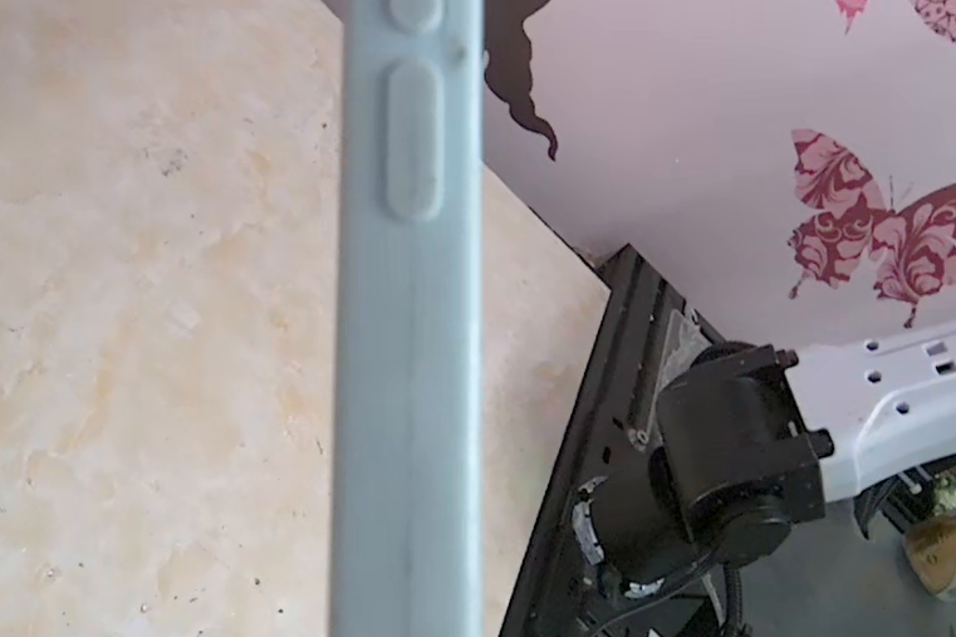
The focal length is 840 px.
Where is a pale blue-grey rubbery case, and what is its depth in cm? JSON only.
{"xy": [410, 381], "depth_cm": 5.9}
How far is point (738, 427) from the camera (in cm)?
42.4
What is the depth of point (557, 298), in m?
0.656
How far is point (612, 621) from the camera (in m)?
0.472
